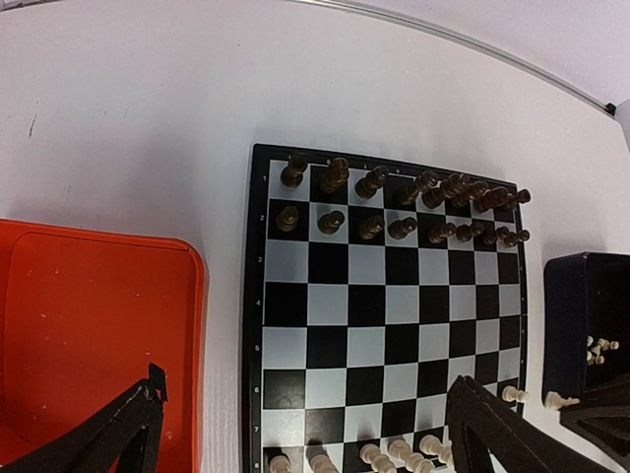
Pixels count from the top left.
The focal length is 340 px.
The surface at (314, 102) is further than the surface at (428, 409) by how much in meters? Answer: 0.057 meters.
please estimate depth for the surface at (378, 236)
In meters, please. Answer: 0.268 meters.
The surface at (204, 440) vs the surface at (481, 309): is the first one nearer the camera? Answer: Yes.
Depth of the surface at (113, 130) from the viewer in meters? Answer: 0.256 meters.
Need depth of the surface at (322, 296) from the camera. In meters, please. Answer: 0.248 meters.
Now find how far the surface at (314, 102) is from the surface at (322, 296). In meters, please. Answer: 0.178 meters.
